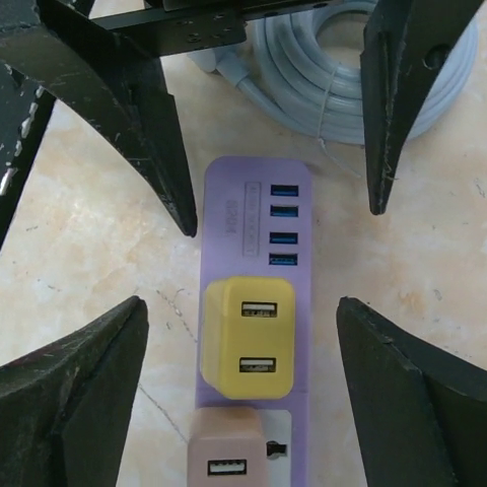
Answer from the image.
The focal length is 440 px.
Q1. Measure the gap from the fingertips to the yellow plug at (249, 340). Report lengths in cm.
A1. About 1.2 cm.

